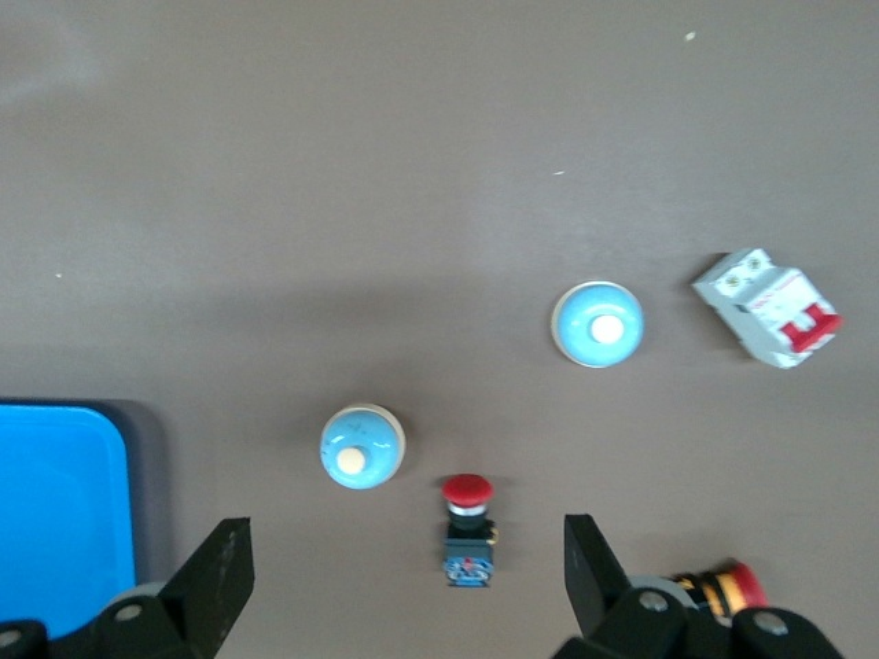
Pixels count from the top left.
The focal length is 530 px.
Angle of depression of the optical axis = 82 deg
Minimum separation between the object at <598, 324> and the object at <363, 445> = 0.131 metres
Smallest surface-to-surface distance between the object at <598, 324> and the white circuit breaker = 0.042 metres
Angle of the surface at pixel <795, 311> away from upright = 83 deg
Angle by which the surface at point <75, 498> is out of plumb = 90 deg
